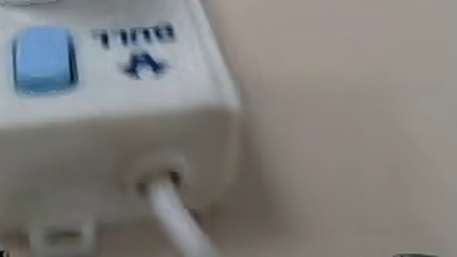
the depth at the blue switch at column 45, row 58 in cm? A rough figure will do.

approx. 13 cm

